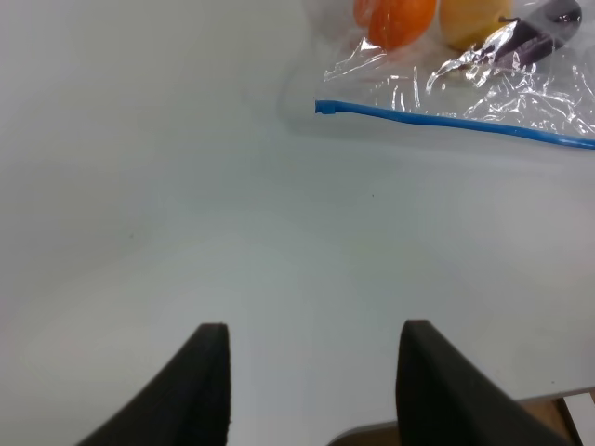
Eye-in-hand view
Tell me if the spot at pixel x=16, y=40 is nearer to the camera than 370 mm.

No.

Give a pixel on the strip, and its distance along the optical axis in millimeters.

x=446, y=122, 514 mm

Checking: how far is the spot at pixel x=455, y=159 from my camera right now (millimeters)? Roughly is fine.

493 mm.

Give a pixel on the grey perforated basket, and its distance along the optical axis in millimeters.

No grey perforated basket in view.

